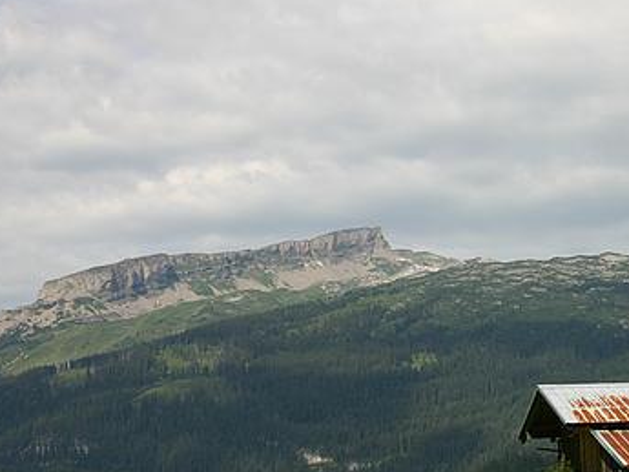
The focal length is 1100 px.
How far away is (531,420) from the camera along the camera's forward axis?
64096mm

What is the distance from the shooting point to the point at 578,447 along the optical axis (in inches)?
2317

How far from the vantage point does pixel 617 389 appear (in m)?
60.3

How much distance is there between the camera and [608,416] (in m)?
55.6

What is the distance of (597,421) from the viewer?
5474 centimetres

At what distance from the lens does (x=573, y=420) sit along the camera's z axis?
54.8 m

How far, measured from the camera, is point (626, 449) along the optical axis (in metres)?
51.8
